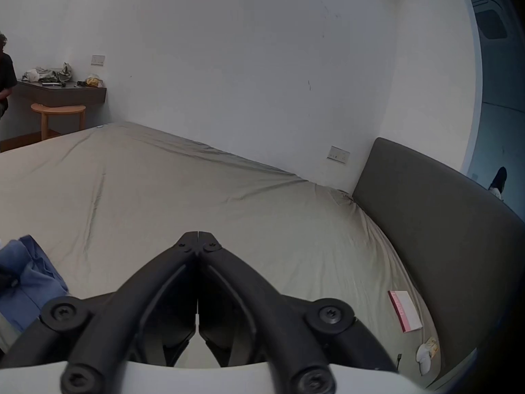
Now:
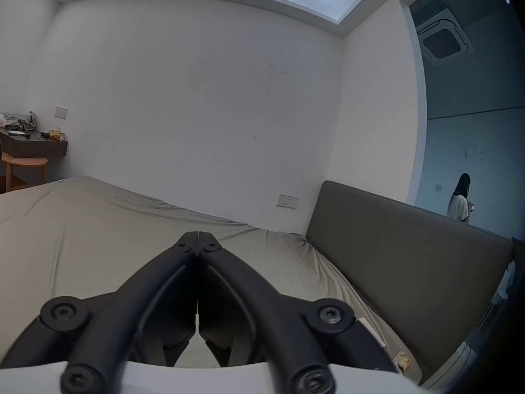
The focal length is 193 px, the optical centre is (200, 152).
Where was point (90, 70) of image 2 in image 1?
[127, 14]
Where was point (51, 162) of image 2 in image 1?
[89, 108]
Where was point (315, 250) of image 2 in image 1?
[362, 211]
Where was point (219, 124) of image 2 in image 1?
[270, 65]
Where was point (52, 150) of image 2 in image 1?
[89, 97]
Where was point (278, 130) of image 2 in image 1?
[332, 76]
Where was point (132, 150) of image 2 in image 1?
[176, 91]
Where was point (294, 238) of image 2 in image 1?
[341, 196]
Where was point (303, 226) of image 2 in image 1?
[351, 184]
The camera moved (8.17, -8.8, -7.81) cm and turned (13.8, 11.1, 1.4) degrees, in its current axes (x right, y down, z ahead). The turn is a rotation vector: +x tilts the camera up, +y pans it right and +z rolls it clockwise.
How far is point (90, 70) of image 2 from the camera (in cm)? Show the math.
In image 1: (127, 14)
Lens distortion: too large to triangulate
Depth ≈ 152.3 cm
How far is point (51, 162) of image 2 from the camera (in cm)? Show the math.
In image 1: (89, 108)
Lens distortion: too large to triangulate
Depth ≈ 158.4 cm
